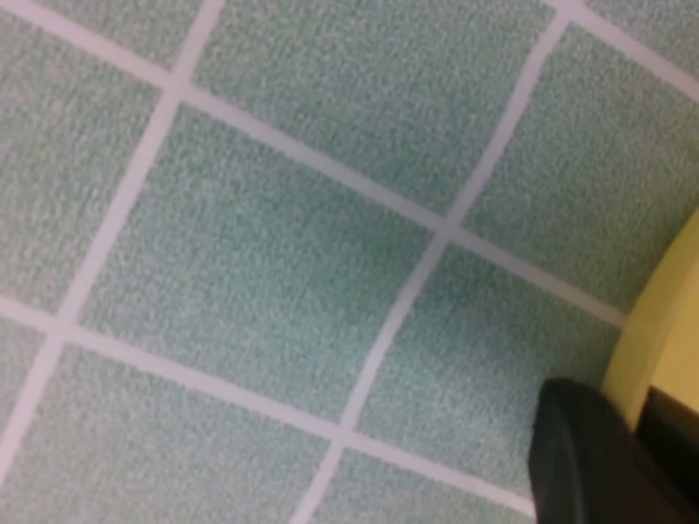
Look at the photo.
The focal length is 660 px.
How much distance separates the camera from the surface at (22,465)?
About 0.113 meters.
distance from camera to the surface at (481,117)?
0.109 meters, roughly.
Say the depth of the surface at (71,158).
Looks like 0.105 meters.
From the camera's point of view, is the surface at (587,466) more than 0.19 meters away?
nope
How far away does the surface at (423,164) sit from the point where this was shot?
About 0.110 meters from the camera.
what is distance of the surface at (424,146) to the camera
0.110 meters from the camera.
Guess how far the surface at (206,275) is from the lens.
0.110 meters, roughly.
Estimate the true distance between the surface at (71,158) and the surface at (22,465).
It's about 0.052 meters.
